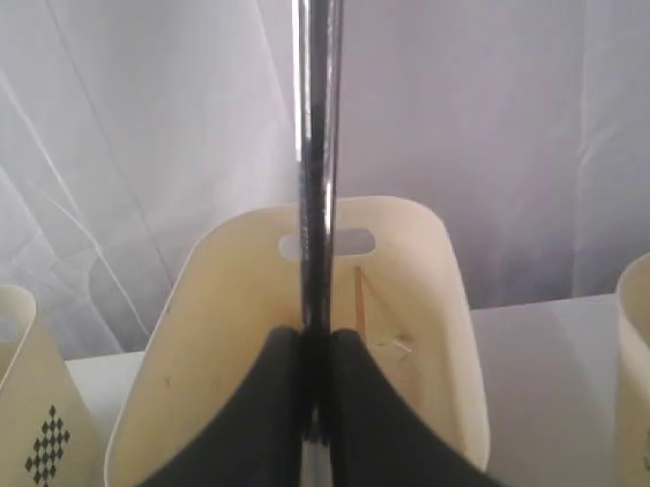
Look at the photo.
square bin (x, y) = [12, 425]
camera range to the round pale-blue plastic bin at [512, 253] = Round pale-blue plastic bin not visible.
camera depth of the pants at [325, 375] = Pants not found.
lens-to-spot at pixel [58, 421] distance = 413 mm.
